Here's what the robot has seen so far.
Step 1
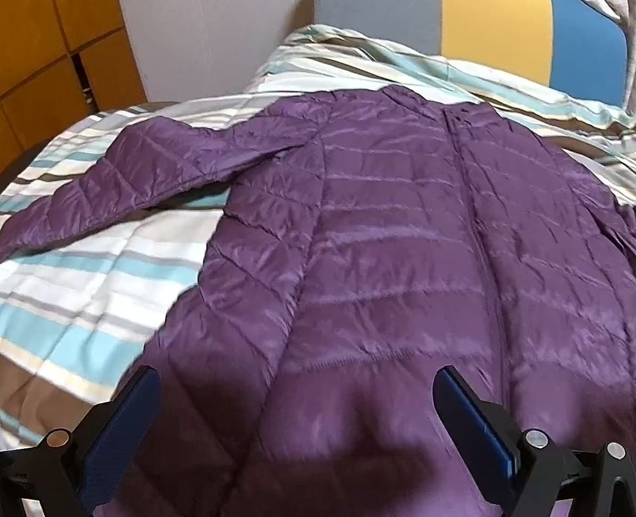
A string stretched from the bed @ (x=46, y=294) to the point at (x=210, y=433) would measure 26.1 centimetres.
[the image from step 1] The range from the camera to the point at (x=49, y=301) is 25.8 centimetres.
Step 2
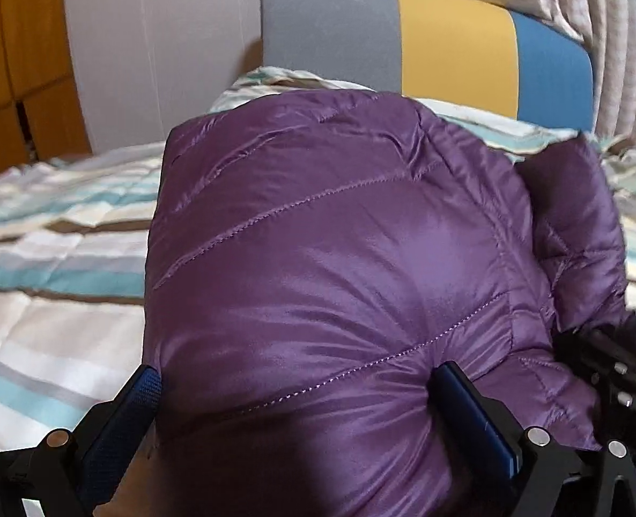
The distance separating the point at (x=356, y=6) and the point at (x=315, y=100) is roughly 82.0 centimetres.
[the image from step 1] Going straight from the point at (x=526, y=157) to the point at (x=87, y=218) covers 55.6 centimetres.
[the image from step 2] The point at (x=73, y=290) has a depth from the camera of 20.0 centimetres.
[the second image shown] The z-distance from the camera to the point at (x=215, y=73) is 110.6 centimetres.
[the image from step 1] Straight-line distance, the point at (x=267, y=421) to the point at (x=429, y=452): 9.1 centimetres.
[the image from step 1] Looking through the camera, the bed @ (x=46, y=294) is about 26.5 centimetres away.
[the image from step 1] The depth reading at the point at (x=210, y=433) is 15.9 centimetres.
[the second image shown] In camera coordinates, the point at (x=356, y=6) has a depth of 72.2 centimetres.
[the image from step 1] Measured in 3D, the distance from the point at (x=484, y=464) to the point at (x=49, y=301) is 37.5 centimetres.
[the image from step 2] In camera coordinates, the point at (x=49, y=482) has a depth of 4.0 centimetres.
